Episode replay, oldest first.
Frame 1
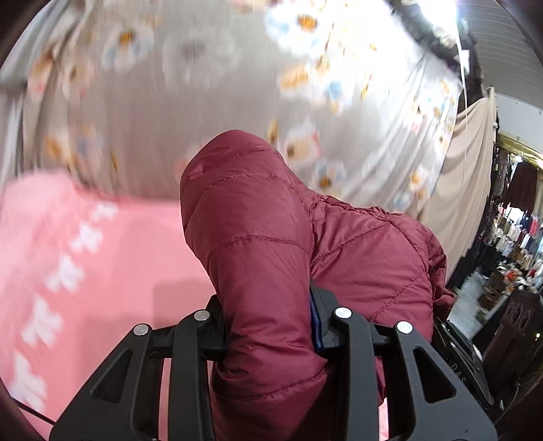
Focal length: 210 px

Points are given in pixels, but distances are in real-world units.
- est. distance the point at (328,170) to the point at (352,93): 12.4 in.
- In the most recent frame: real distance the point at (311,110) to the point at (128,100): 22.3 in.
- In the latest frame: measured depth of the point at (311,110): 23.9 in.
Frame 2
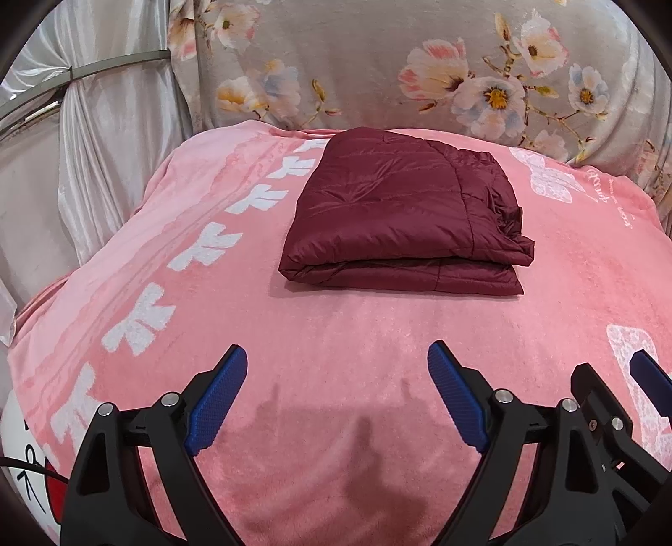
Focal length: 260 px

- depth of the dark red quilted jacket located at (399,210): 8.5 in.
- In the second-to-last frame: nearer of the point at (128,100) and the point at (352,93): The point at (128,100).
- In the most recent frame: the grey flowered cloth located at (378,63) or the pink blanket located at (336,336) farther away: The grey flowered cloth.
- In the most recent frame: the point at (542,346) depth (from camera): 6.6 in.
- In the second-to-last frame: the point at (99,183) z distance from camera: 21.0 in.
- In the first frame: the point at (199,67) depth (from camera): 16.8 in.
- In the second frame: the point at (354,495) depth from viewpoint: 4.4 in.
